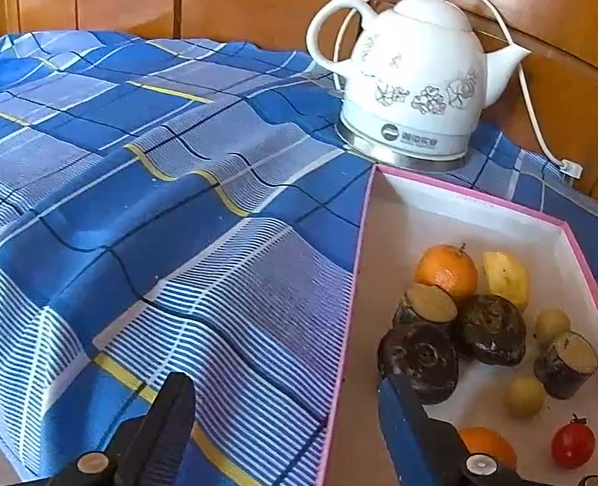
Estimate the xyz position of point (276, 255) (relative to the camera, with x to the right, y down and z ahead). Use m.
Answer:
(-0.014, 0.008, 0.265)

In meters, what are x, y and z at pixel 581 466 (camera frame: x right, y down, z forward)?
(0.166, 0.125, 0.176)

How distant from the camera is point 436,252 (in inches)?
10.02

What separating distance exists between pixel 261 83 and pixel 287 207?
31.1cm

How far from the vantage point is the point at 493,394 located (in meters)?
0.213

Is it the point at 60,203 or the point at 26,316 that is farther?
the point at 60,203

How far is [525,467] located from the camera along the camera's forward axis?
176mm

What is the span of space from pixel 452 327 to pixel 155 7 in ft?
2.724

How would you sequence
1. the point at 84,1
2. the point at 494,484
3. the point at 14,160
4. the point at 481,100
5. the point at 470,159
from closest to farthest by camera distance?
1. the point at 494,484
2. the point at 14,160
3. the point at 481,100
4. the point at 470,159
5. the point at 84,1

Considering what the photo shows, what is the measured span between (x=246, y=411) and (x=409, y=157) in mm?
314

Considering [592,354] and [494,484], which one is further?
[592,354]

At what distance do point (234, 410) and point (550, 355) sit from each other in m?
0.186

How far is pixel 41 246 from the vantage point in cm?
25.0

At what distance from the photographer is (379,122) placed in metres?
0.405

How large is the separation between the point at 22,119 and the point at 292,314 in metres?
0.438

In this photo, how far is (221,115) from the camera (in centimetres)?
42.2

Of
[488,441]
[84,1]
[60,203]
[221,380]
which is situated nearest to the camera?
[488,441]

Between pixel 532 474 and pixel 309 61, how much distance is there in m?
0.635

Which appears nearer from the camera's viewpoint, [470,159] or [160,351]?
[160,351]

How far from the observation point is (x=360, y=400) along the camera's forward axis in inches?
7.96

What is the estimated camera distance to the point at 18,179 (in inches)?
12.62

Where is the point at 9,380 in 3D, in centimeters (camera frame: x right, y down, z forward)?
(-16.3, 7.5, 18.6)

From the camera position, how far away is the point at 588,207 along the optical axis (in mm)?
442
